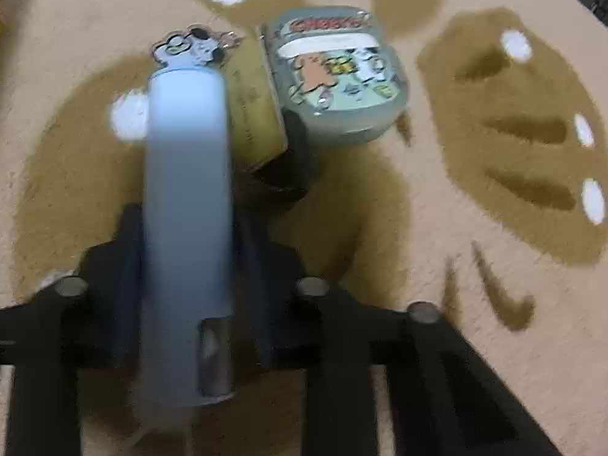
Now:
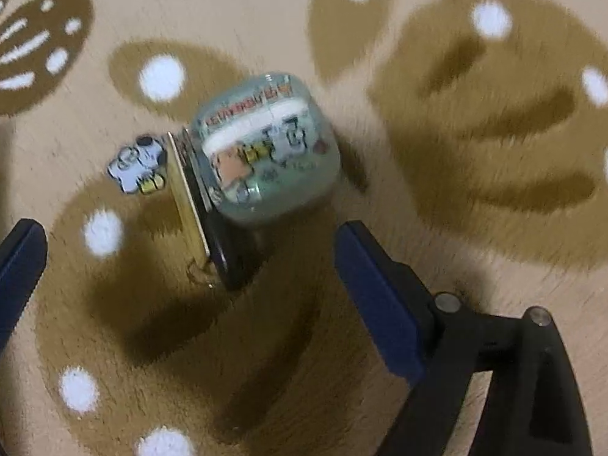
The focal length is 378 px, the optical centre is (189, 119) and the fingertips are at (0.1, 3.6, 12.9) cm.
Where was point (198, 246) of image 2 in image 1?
[270, 142]
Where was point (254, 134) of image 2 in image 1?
[339, 50]
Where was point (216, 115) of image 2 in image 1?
[301, 24]
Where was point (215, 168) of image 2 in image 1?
[296, 70]
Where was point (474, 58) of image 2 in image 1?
[501, 68]
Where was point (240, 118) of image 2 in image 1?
[324, 33]
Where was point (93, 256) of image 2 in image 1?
[117, 138]
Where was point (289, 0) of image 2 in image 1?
out of view
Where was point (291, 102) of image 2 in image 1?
[369, 37]
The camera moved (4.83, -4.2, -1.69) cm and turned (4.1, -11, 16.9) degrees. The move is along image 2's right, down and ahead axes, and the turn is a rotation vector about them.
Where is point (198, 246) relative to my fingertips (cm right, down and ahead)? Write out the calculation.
Same point in image 1: (270, 142)
Lens distortion: small
With the camera's turn undone = (270, 142) rotated by (-4.1, 11, -16.9) degrees = (357, 134)
Shift in x = 357 - 198 = 159 px
Pixels from centre = 357 - 189 = 168 px
Depth = (focal length * move right - pixels from centre * move ahead) / shift = (378 * 4.83 - 168 * (-1.69)) / 159 = (1825.74 - (-283.92)) / 159 = 2109.66 / 159 = 13.3 cm
Right of the camera = (x - centre x) * depth / focal length = (198 - 189) * 13.3 / 378 = 0.3 cm
Down from the camera = (y - centre y) * depth / focal length = (246 - 119) * 13.3 / 378 = 4.5 cm
From the fingertips = (right, down, depth) - fingertips = (0.3, 4.5, 13.3) - (0.1, 3.6, 12.9) = (0.2, 0.9, 0.4) cm
Between the fingers? maybe
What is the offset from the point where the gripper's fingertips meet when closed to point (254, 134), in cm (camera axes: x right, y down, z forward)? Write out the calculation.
Same point in image 1: (339, 50)
Lens distortion: small
With the camera's turn undone = (339, 50) rotated by (-4.1, 11, -16.9) degrees = (401, 17)
Shift in x = 401 - 254 = 147 px
Pixels from centre = 401 - 189 = 212 px
Depth = (focal length * move right - pixels from centre * move ahead) / shift = (378 * 4.83 - 212 * (-1.69)) / 147 = (1825.74 - (-358.28)) / 147 = 2184.02 / 147 = 14.9 cm
Right of the camera = (x - centre x) * depth / focal length = (254 - 189) * 14.9 / 378 = 2.6 cm
Down from the camera = (y - centre y) * depth / focal length = (134 - 119) * 14.9 / 378 = 0.6 cm
From the fingertips = (right, down, depth) - fingertips = (2.6, 0.6, 14.9) - (0.1, 3.6, 12.9) = (2.5, -3.0, 2.0) cm
Between the fingers? no
